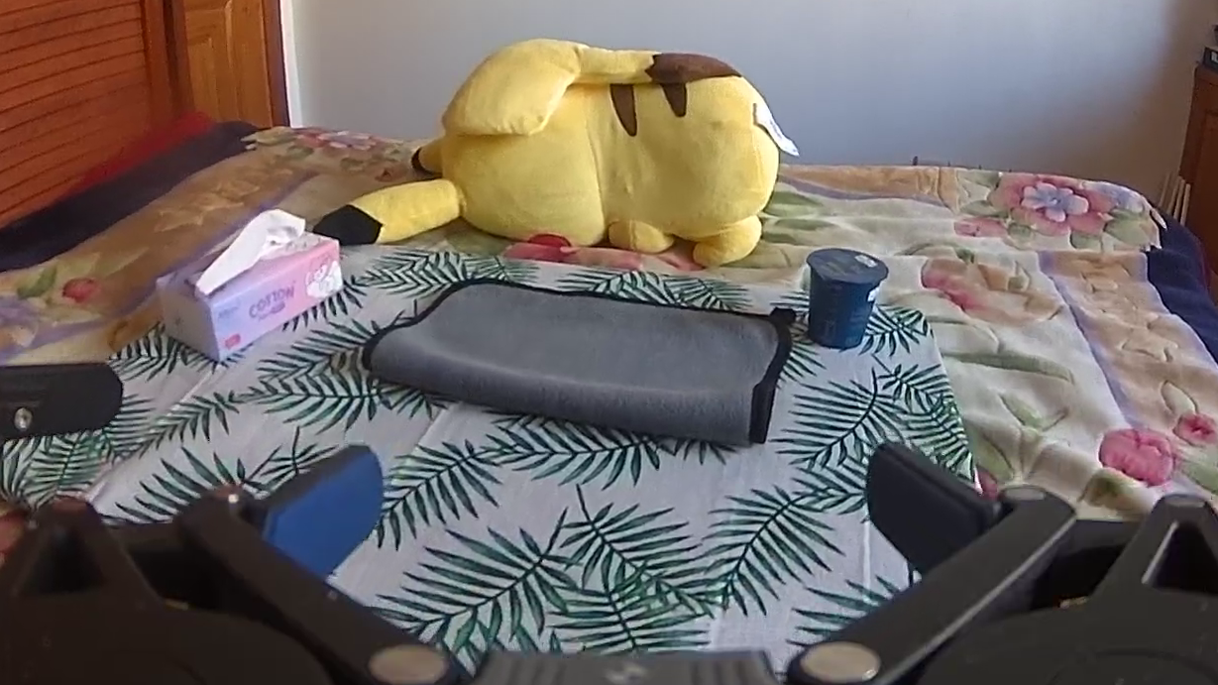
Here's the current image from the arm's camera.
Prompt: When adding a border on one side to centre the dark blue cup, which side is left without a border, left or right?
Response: left

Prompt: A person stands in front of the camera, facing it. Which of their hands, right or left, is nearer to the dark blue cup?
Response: left

